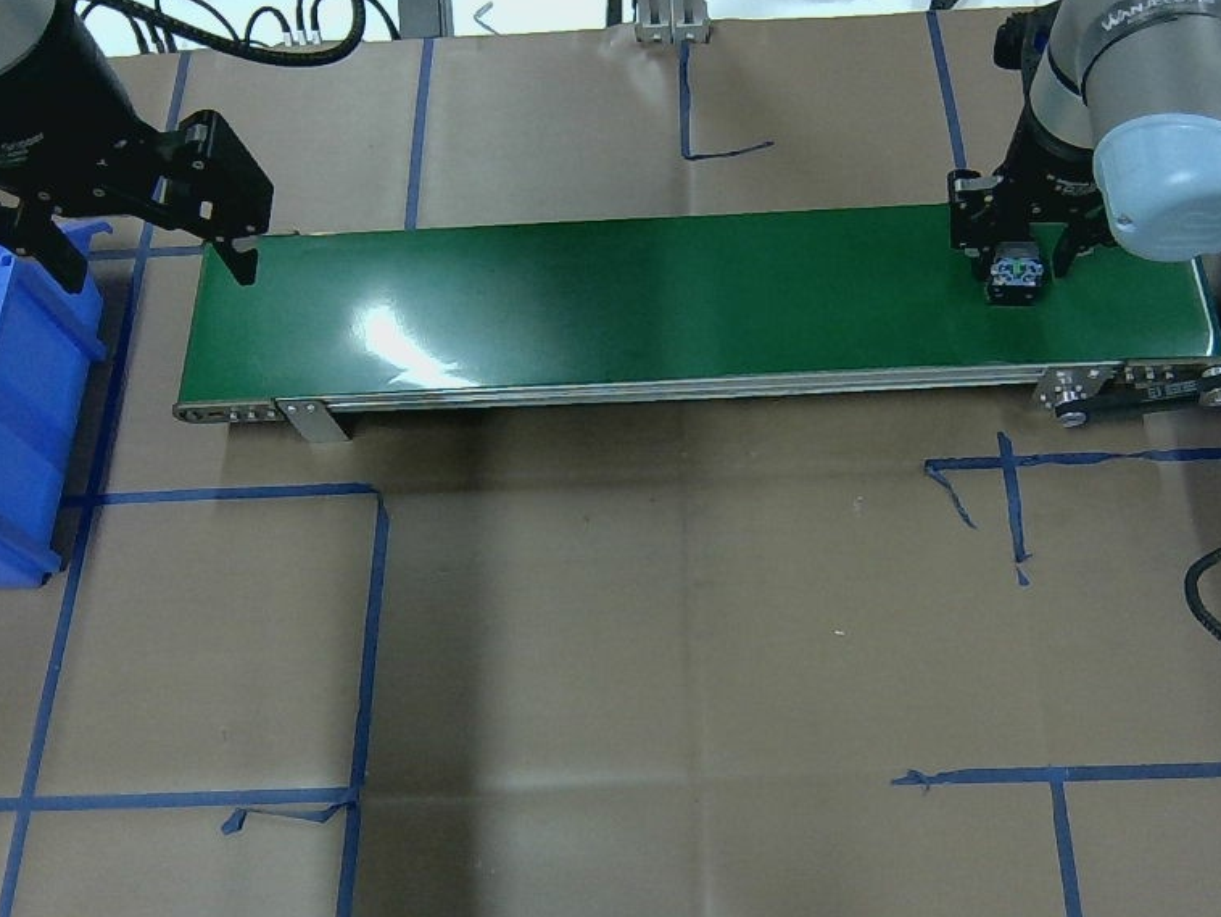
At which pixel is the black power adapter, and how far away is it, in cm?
(426, 5), 120.8 cm
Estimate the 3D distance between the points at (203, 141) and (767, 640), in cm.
50.7
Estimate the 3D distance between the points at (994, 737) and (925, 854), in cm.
9.6
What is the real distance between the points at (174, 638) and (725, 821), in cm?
43.7
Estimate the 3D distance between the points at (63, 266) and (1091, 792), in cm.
70.8
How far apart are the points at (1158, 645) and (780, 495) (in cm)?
29.4
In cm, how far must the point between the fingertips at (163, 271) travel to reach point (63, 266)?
4.7
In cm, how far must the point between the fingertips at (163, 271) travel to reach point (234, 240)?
6.1
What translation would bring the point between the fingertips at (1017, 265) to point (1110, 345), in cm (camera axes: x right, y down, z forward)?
6.1, 6.5, -2.6
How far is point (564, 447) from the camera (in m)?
0.904
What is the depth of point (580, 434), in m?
0.907
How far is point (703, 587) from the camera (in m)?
0.844
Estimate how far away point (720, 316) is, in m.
0.866
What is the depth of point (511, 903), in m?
0.760
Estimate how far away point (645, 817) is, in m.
0.777
